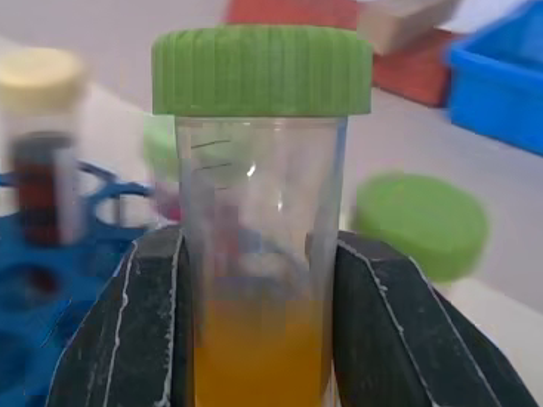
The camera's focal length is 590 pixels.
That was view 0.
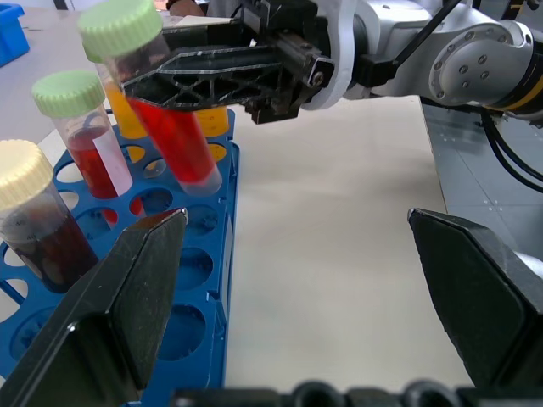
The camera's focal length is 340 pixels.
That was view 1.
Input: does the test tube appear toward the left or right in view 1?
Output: Left.
